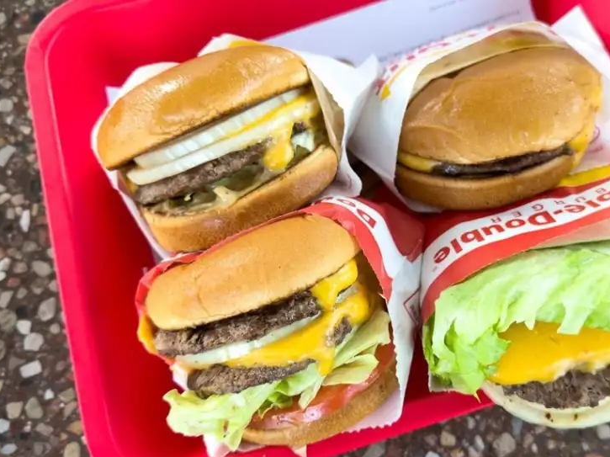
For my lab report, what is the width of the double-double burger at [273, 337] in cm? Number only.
9.5
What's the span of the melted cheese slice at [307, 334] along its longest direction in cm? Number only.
9.0
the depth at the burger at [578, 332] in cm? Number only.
40.6
